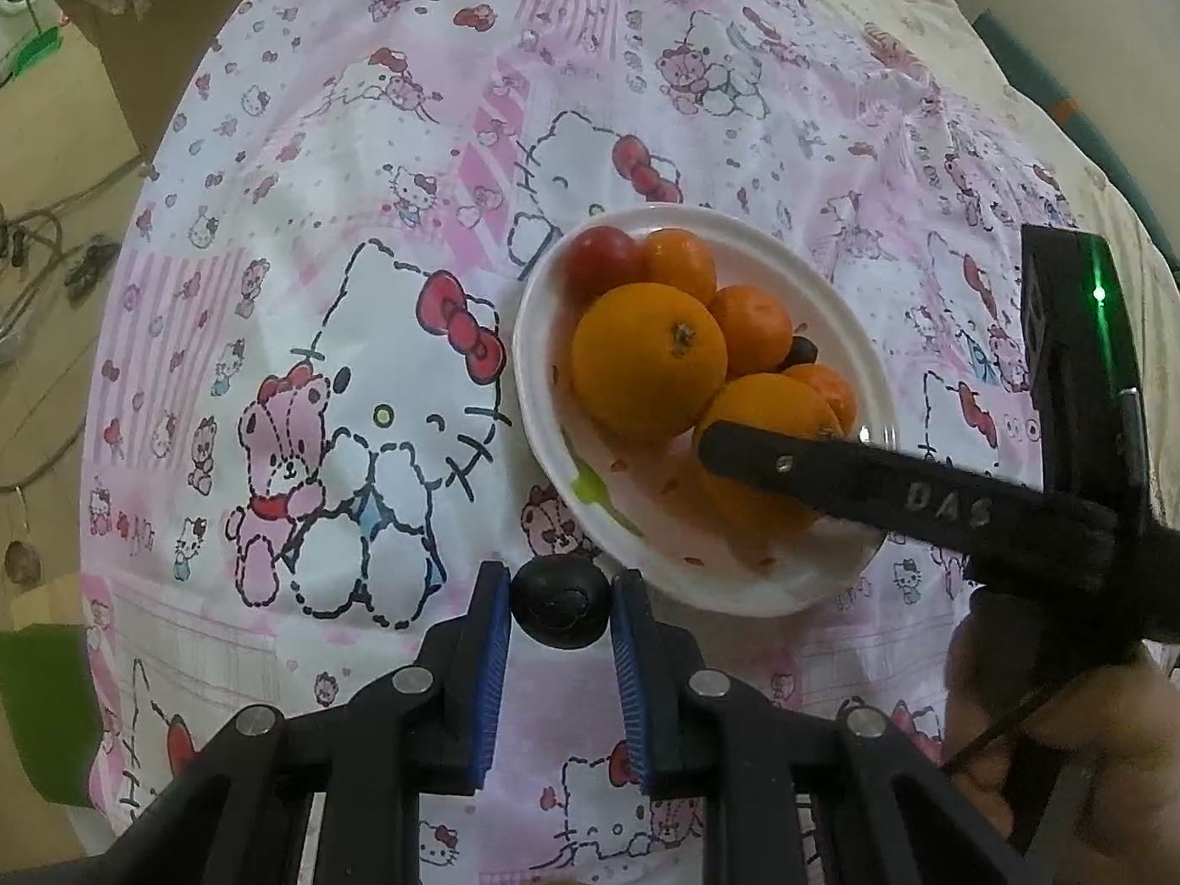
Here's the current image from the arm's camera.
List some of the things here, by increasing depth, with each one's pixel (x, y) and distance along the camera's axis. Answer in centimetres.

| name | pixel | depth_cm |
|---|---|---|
| orange fruit | [646, 360] | 17.7 |
| red round fruit | [600, 260] | 19.9 |
| white plate | [646, 508] | 20.5 |
| orange fruit | [678, 258] | 21.0 |
| orange fruit | [841, 397] | 21.3 |
| orange fruit | [757, 327] | 21.9 |

